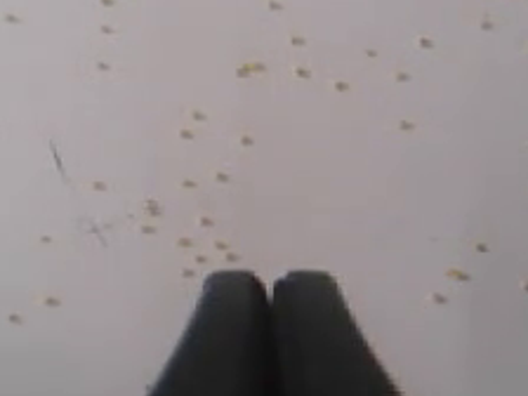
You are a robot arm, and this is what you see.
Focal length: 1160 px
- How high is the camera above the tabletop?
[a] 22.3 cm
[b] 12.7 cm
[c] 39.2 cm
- [a] 22.3 cm
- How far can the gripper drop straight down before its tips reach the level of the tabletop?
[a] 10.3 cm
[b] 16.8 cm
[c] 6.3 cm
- [a] 10.3 cm
